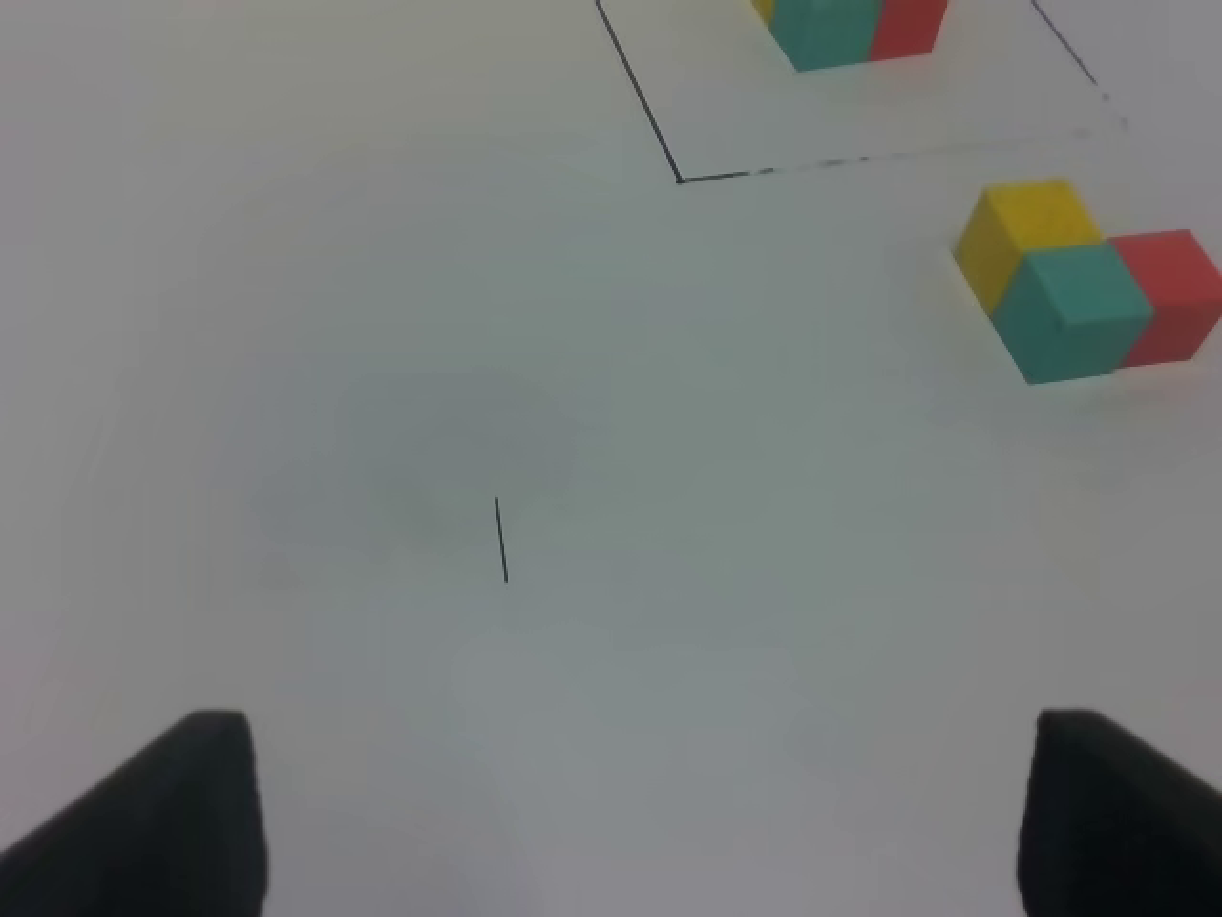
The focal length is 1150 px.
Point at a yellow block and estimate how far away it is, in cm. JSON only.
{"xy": [1024, 218], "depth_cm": 48.4}
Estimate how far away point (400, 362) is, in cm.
46.2
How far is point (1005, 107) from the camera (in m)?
0.588
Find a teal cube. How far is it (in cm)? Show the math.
Position in the image: (1072, 316)
Opposite edges: (1063, 249), (1082, 377)
Apparent span = √((1082 - 1063)² + (377 - 249)²) = 129 px
Real span ≈ 5.3 cm
Distance = focal length · real span / apparent span = 1150 · 5.3 / 129 = 47.2 cm
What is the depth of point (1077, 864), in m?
0.093
